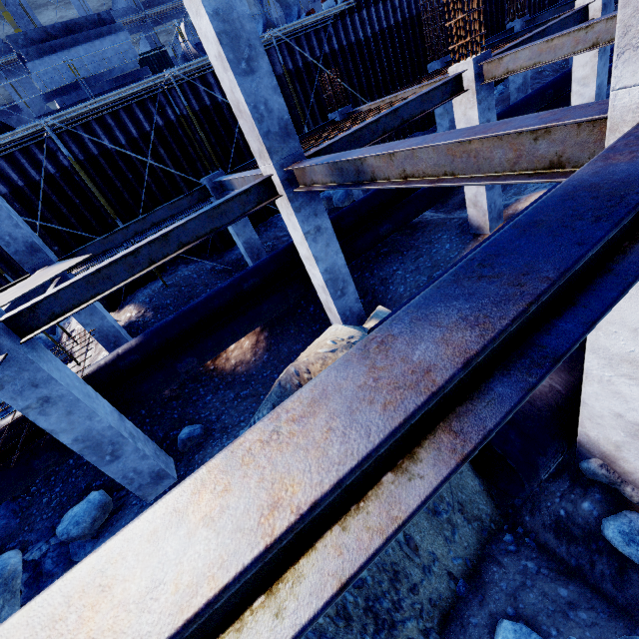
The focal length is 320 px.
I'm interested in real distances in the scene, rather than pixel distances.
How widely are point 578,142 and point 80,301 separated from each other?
5.83m

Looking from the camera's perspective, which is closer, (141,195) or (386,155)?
(386,155)

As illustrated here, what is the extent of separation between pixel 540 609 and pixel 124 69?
64.3 ft

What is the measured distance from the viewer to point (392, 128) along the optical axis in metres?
6.41

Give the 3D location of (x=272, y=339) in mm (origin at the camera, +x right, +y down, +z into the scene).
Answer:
(-1417, 612, 9547)

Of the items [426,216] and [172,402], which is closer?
[172,402]

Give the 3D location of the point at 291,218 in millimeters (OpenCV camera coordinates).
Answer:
(-520, -1854, 5844)

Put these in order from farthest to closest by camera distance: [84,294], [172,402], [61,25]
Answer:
[61,25] > [172,402] > [84,294]

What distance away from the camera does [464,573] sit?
3381 millimetres

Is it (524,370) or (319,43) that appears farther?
(319,43)

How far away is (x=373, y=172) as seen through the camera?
3.82 m

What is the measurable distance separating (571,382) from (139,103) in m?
14.8

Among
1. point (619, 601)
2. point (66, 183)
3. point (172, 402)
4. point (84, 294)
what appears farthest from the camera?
point (66, 183)

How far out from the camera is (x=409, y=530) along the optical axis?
3146mm

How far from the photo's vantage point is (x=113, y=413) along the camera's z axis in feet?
17.9

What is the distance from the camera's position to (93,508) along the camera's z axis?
21.7ft

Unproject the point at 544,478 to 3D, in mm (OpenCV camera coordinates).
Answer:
(2310, 1634, 3277)

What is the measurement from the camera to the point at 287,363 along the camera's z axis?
29.9ft

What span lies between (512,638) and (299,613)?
3.30 meters

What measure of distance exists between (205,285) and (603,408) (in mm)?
11923

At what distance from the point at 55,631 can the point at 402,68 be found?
21.2 m

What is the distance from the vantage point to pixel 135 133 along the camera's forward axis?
1155 centimetres

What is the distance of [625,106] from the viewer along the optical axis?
5.30 ft
